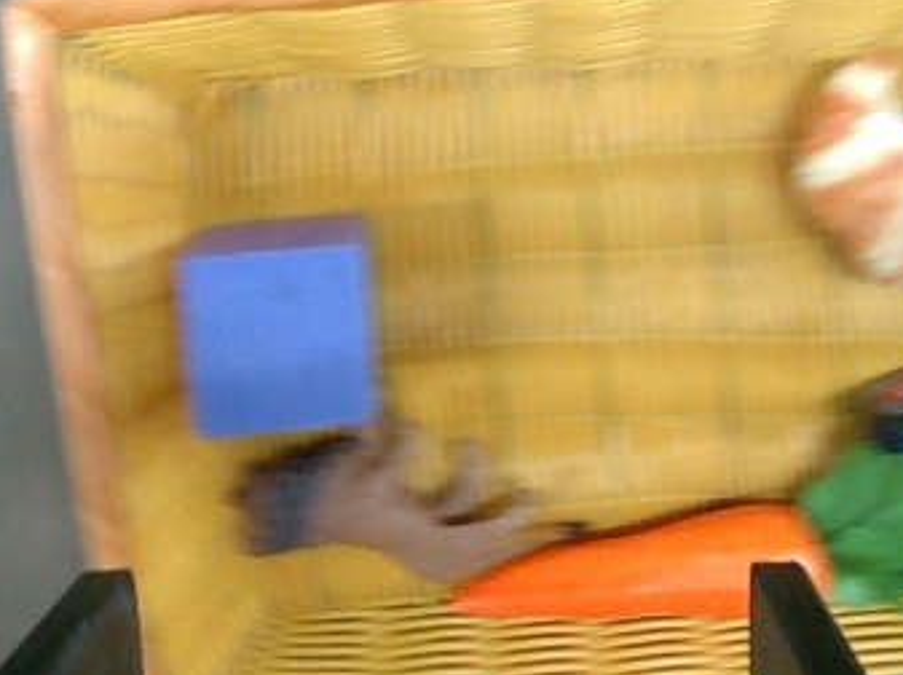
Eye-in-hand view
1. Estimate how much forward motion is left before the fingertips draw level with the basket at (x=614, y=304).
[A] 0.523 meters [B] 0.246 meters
B
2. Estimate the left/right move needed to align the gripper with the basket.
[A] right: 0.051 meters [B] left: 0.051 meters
A
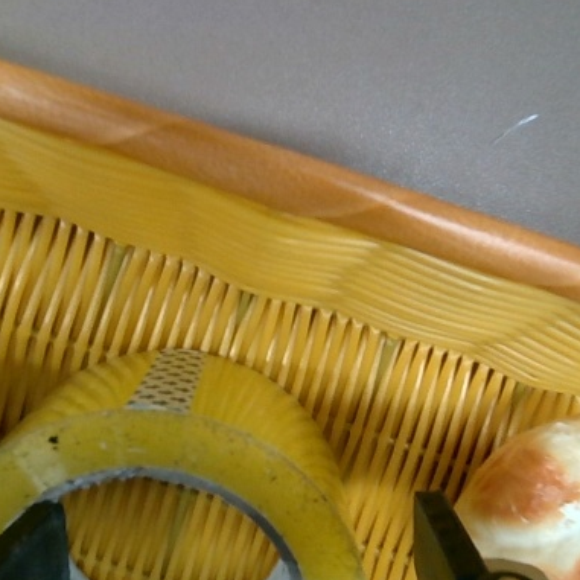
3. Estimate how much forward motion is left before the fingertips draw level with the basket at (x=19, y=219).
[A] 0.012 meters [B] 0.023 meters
B
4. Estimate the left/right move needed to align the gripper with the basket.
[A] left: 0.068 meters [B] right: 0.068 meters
A
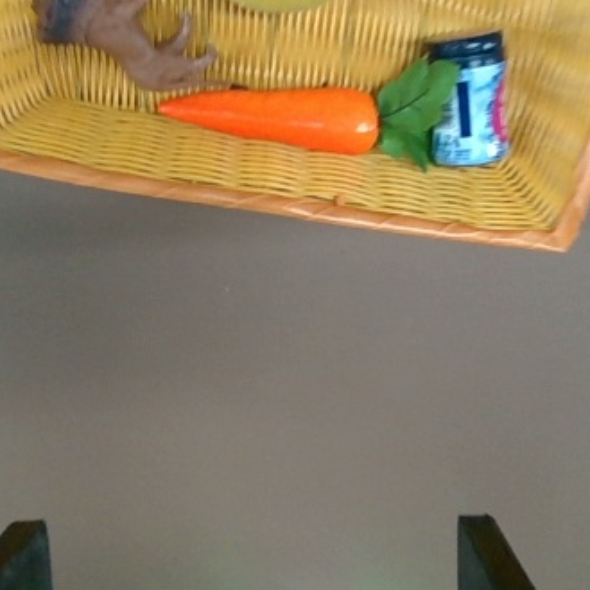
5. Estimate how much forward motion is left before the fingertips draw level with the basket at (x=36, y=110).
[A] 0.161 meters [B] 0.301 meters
B
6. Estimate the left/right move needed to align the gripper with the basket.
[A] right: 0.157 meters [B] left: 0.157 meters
B
